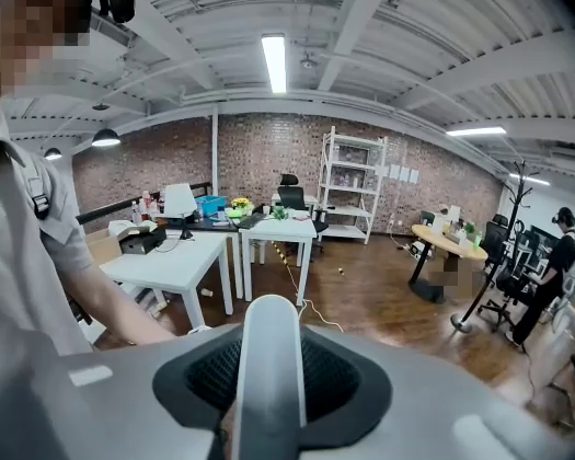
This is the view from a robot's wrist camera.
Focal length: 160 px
camera depth of the spot at (388, 241):
3.34 m
farther target (the spot at (390, 202), the spot at (371, 286)):
the spot at (390, 202)
viewer distance to the spot at (329, 206):
3.01 m
depth reading for the spot at (248, 124):
2.96 m
lens-to-spot at (148, 184) distance:
3.20 m
the spot at (217, 191) observed depth:
3.27 m
